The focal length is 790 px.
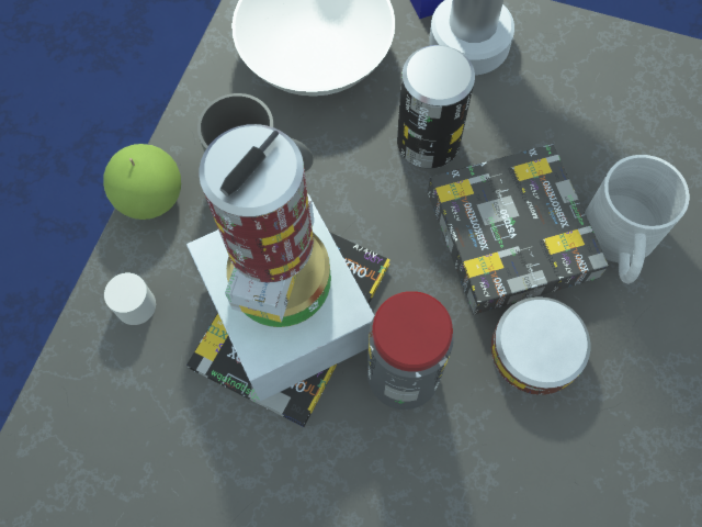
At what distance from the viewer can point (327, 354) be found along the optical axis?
682 mm

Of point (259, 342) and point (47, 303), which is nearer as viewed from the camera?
point (259, 342)

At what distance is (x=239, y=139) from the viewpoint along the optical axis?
50.3 centimetres

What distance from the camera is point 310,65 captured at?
33.91 inches

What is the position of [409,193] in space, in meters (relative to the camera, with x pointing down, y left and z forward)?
(-0.071, -0.060, 0.805)

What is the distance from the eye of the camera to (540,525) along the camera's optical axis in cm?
68.2

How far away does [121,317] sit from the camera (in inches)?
29.11

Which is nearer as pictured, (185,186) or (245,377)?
(245,377)

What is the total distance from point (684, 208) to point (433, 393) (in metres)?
0.279

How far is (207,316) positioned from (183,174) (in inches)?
6.26

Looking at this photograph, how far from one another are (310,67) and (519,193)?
10.62 inches

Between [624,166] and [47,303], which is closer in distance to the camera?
[624,166]

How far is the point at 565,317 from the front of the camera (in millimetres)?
716

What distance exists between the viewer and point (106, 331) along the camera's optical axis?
753 mm

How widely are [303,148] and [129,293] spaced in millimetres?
209

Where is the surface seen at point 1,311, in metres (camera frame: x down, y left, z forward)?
(0.101, 0.737, 1.670)

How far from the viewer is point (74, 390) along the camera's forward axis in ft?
2.399
